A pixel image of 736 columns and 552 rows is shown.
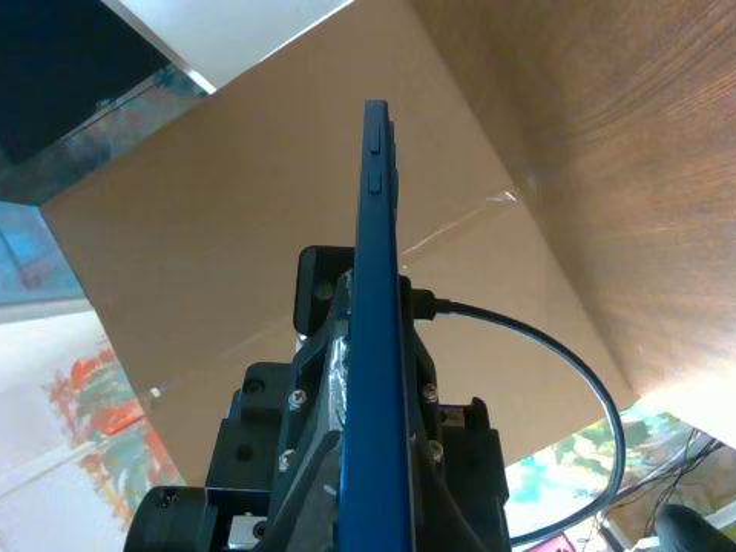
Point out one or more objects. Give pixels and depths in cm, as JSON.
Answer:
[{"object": "brown cardboard panel", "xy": [282, 169], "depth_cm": 86.3}]

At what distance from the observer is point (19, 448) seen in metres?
2.647

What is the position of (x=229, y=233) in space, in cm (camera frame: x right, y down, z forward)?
(-24.2, -7.4, 88.1)

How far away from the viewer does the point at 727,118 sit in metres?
0.302

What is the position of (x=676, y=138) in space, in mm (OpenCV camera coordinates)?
(228, -101, 358)

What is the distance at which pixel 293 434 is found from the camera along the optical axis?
16.5 centimetres

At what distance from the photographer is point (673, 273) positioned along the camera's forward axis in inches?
18.38

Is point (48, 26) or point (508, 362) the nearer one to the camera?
point (508, 362)

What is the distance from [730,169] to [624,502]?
224.8 cm

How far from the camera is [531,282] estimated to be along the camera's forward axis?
805 millimetres

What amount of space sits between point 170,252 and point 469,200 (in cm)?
53.4

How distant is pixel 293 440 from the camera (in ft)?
0.539

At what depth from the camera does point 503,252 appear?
2.655ft

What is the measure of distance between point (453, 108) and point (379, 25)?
0.193 metres

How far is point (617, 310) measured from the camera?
0.663 m

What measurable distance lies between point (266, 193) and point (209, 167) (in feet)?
0.379

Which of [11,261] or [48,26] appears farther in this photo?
[11,261]

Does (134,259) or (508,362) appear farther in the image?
(134,259)
